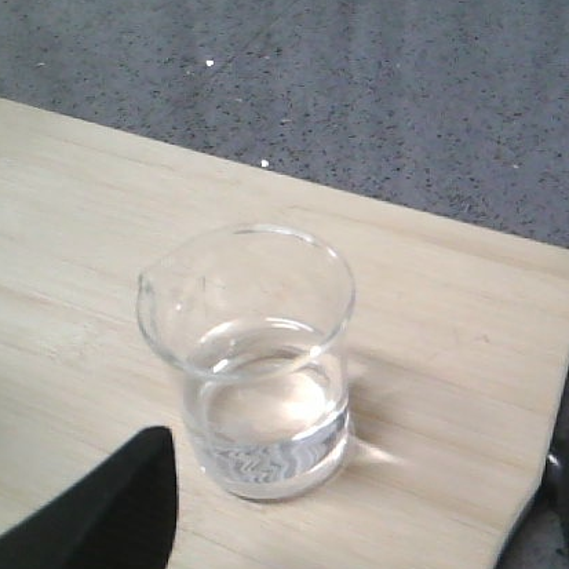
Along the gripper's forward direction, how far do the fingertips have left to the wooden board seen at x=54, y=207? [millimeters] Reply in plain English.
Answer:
Along the gripper's pointing direction, the wooden board seen at x=54, y=207 lies ahead of the fingertips by 166 mm.
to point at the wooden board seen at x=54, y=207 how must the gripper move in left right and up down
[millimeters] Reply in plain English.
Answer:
The sideways and vertical offset from the gripper's axis to the wooden board seen at x=54, y=207 is 125 mm to the left and 6 mm up.
